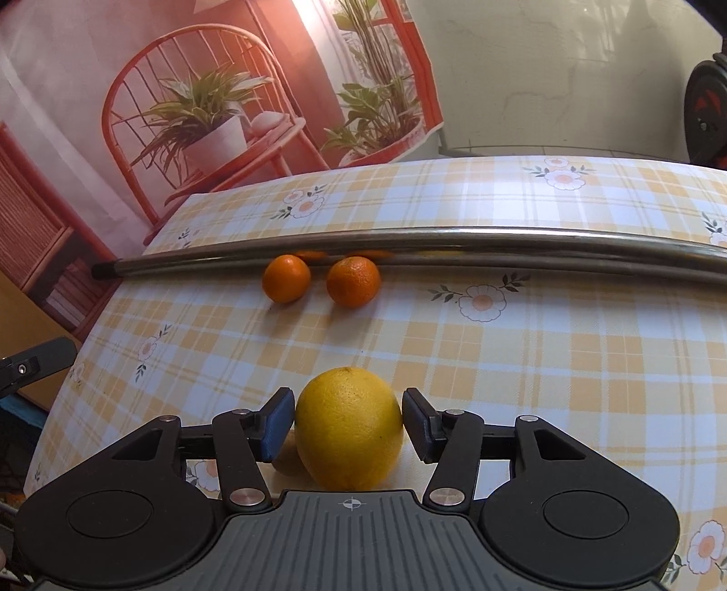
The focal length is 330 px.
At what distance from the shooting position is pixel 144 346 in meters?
0.319

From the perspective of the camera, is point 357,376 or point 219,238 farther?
point 219,238

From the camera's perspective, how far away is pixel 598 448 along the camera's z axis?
0.419 feet

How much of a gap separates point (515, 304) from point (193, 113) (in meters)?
0.678

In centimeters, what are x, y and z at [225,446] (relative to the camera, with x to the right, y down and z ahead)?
(-3.0, 3.1, 7.5)

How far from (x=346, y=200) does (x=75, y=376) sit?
0.425 meters

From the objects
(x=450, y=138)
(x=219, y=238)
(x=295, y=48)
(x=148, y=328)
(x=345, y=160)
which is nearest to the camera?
(x=148, y=328)

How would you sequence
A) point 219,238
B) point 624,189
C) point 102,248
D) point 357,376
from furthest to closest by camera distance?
point 102,248 → point 219,238 → point 624,189 → point 357,376

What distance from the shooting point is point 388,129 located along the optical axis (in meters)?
0.854

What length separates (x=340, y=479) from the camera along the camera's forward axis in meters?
0.133

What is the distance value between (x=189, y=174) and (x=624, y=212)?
725mm

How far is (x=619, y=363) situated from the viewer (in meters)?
0.145

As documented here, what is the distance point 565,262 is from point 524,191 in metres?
0.104

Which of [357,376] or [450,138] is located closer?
[357,376]

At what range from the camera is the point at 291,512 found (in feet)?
0.177

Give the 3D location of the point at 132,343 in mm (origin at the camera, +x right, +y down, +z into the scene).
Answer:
(-244, 29, 332)

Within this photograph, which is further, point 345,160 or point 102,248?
point 345,160

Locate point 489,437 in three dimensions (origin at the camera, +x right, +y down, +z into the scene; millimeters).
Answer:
(40, 33, 86)

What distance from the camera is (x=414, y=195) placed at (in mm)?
299

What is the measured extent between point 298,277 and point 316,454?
0.148 meters

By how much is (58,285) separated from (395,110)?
958 mm

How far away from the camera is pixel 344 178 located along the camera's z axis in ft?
1.214

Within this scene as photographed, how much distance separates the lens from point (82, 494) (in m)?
0.046
